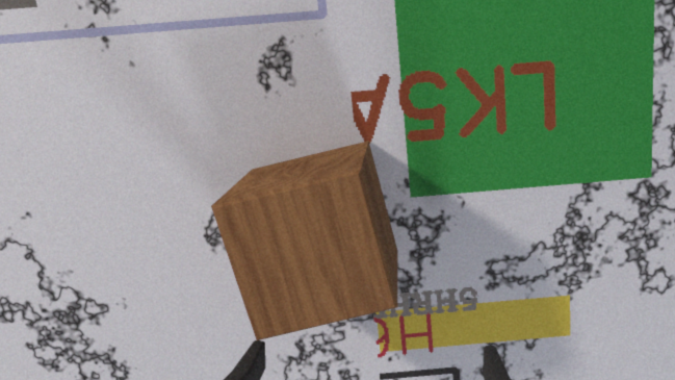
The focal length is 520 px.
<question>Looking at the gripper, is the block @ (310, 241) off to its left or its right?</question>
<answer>Left.</answer>
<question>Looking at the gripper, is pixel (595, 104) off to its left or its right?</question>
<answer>Right.</answer>
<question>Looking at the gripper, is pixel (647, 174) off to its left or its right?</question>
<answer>Right.</answer>
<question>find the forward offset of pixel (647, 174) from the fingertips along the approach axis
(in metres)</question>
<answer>~0.048 m.</answer>
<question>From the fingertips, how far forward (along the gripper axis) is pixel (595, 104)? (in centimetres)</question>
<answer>~4.7 cm.</answer>
